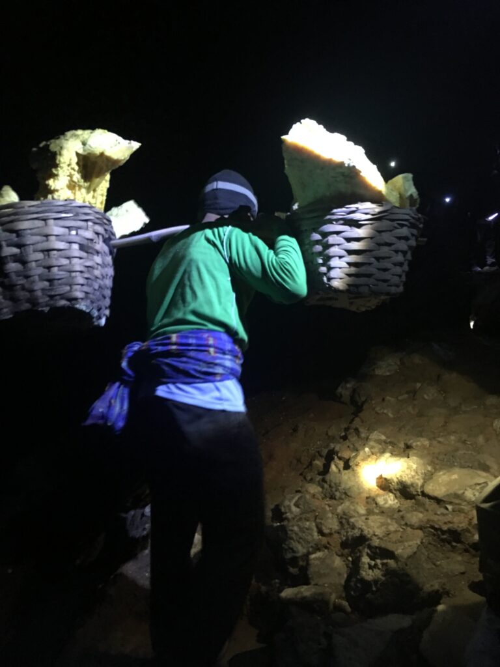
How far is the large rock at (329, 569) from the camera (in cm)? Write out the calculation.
Opposite edges: (331, 550), (331, 590)
Actual size ≈ 19.8 cm
Size in the image = 590 - 550 = 40 px
Focal length ≈ 420 px
Depth = focal length * actual size / size in the image = 420 * 19.8 / 40 = 207.9 cm
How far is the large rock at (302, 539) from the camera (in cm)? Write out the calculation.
Opposite edges: (300, 520), (300, 557)
Actual size ≈ 20.5 cm
Size in the image = 557 - 520 = 37 px
Depth = focal length * actual size / size in the image = 420 * 20.5 / 37 = 232.7 cm
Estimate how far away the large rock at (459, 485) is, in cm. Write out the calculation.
Opposite edges: (424, 483), (490, 484)
Actual size ≈ 36.3 cm
Size in the image = sqrt((490 - 424)^2 + (484 - 483)^2) = 66 px
Depth = focal length * actual size / size in the image = 420 * 36.3 / 66 = 231.0 cm
